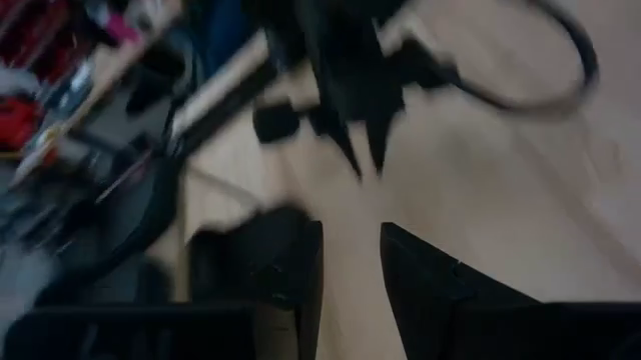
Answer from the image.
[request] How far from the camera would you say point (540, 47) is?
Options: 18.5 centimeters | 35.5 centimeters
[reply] 35.5 centimeters
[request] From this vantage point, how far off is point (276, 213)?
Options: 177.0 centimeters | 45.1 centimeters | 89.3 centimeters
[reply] 45.1 centimeters
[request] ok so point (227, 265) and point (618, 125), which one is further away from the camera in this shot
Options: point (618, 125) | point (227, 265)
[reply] point (227, 265)
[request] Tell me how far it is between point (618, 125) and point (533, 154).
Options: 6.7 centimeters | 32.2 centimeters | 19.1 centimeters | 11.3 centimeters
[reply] 6.7 centimeters
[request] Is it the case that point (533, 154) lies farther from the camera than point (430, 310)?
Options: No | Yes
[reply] Yes
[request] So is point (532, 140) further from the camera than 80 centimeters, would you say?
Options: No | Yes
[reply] No
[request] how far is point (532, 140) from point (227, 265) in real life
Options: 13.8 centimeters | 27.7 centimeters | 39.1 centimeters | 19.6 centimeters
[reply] 39.1 centimeters
